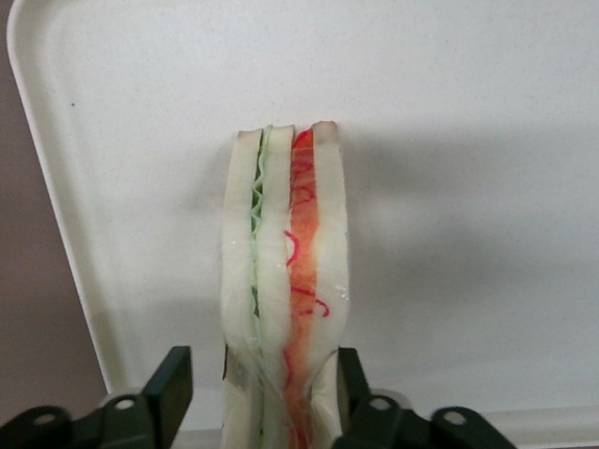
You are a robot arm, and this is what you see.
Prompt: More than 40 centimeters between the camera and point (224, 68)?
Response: No.

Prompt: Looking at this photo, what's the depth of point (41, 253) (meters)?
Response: Its depth is about 0.215 meters.

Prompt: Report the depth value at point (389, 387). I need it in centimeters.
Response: Around 23.7 centimeters.

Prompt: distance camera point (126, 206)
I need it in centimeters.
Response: It's 20.4 centimeters away.

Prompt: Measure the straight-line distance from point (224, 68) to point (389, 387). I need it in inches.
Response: I get 7.7 inches.

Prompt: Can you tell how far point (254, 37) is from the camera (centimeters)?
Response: The camera is 18.0 centimeters from point (254, 37).

